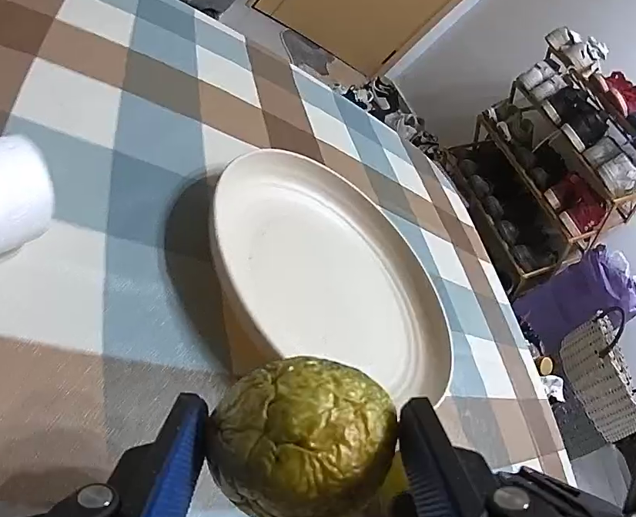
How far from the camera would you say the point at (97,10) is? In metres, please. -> about 0.348 metres
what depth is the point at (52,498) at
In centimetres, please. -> about 13.8 centimetres
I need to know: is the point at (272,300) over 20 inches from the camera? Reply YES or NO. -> NO
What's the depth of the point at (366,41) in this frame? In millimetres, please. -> about 2732 millimetres
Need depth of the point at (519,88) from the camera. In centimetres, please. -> about 190.7 centimetres
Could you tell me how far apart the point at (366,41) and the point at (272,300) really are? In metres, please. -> about 2.830 metres
